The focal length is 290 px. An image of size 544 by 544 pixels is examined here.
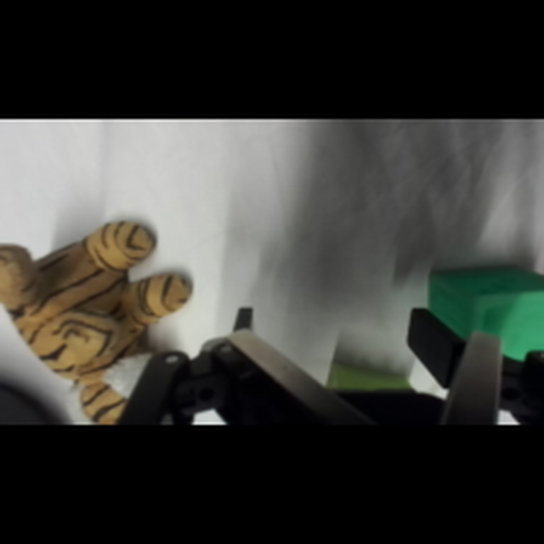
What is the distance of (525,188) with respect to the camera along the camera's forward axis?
176mm

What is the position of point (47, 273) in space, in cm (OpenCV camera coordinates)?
(-13.2, -0.1, 17.2)

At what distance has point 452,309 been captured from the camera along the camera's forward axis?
16.4 cm

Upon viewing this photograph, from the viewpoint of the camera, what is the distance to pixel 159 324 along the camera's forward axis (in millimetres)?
216

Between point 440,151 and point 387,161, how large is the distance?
31mm

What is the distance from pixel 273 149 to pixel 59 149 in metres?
0.14

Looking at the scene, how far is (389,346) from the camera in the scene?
20.5cm

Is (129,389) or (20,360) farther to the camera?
(20,360)

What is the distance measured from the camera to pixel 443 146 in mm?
174

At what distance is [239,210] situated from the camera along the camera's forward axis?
193 mm

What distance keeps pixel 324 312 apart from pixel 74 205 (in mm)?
187

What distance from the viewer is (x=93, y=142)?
0.625ft

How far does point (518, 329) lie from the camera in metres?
0.16

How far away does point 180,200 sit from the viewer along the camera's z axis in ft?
0.64

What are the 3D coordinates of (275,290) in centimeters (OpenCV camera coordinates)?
(0.2, 1.0, 20.3)

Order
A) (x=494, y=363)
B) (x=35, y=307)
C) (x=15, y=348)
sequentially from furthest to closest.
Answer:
(x=15, y=348), (x=35, y=307), (x=494, y=363)

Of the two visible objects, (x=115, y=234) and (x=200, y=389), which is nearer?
(x=200, y=389)

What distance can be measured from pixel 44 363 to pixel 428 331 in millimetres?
205

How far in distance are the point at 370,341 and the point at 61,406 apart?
0.25 metres

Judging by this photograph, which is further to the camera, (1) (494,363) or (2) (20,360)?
(2) (20,360)

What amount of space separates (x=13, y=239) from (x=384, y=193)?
25.9 centimetres

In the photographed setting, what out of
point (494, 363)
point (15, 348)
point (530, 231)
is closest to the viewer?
point (494, 363)

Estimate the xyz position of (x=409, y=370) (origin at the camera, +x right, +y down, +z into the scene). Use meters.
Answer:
(0.096, 0.067, 0.208)
